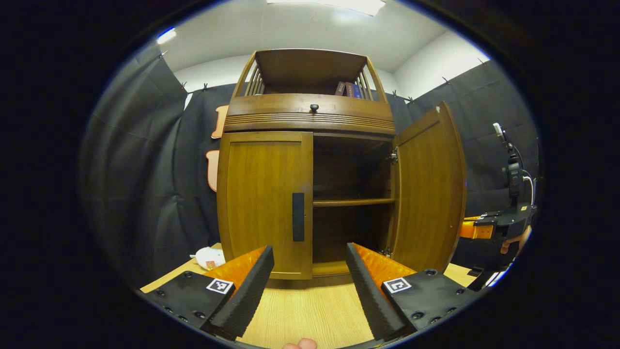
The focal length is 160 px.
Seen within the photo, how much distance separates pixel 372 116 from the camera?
415 millimetres

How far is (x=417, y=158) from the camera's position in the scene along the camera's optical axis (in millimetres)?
309

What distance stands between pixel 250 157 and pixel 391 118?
45.3 centimetres

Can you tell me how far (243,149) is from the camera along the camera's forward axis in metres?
0.399

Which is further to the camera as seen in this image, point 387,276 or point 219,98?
point 219,98

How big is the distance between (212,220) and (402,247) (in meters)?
1.110

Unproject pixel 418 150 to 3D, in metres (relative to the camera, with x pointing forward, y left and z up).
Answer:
(0.305, -0.265, 0.073)

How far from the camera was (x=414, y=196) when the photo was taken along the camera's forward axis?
0.318 meters

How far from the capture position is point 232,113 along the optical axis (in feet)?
1.299

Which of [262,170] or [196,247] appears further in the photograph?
[196,247]

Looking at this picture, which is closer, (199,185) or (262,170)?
(262,170)

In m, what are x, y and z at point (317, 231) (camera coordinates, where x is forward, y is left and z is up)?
(0.692, -0.038, -0.296)

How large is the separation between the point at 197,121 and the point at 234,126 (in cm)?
80.2

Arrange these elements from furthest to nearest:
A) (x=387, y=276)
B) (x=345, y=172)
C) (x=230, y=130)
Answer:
(x=345, y=172), (x=230, y=130), (x=387, y=276)

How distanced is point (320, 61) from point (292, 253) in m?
0.958

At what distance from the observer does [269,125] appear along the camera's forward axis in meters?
0.403

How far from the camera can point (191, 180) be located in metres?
0.856

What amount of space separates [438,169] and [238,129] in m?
0.520

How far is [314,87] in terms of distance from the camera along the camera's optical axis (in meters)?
0.823

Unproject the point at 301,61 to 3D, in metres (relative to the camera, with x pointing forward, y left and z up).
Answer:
(0.594, 0.044, 0.685)

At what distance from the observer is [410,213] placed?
329 mm

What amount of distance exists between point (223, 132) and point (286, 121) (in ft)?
0.646

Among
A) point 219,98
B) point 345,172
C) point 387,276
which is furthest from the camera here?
point 219,98
